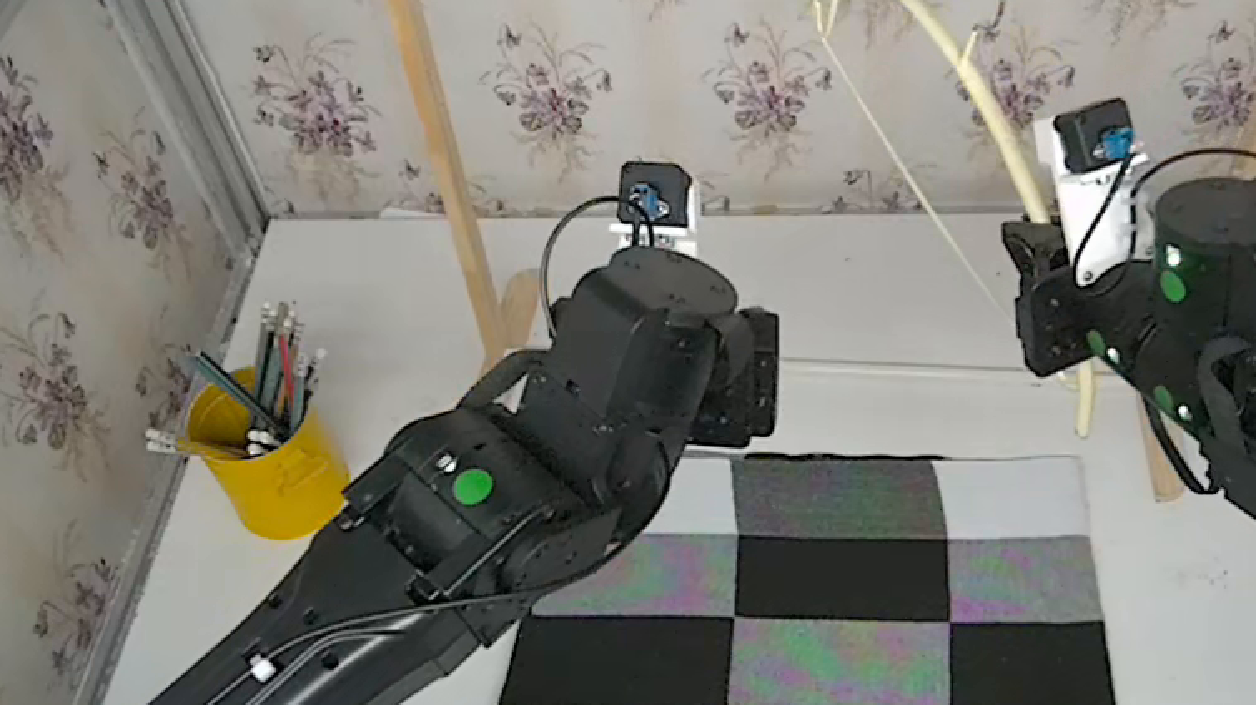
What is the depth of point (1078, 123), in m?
0.609
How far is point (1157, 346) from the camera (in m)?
0.602
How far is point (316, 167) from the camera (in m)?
1.225
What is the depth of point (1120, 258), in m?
0.637
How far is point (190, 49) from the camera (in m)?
1.099
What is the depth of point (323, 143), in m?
1.209
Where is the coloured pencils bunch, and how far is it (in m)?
(273, 411), 0.962 m
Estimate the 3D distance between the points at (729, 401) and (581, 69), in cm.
62.5
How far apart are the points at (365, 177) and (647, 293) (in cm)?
84.7
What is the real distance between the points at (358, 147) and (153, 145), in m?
0.184
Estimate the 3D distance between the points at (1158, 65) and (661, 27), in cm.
47.1
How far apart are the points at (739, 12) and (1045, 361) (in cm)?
57.0
